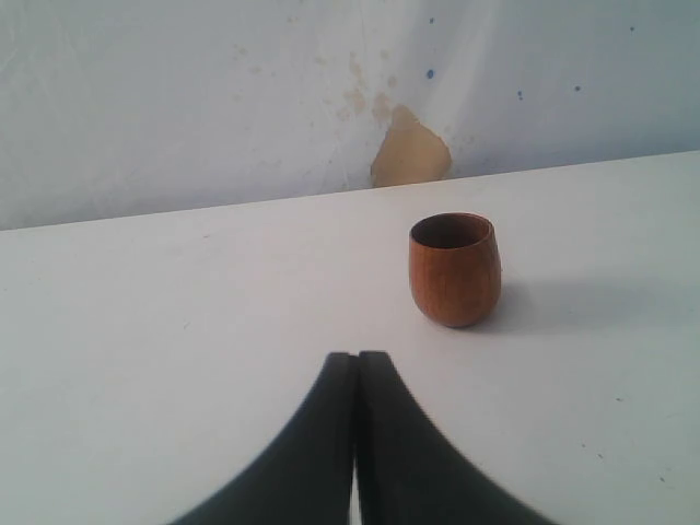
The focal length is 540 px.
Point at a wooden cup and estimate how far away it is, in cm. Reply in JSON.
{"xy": [453, 254], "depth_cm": 40.4}
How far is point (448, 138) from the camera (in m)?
0.730
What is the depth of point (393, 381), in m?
0.101
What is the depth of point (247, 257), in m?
0.606
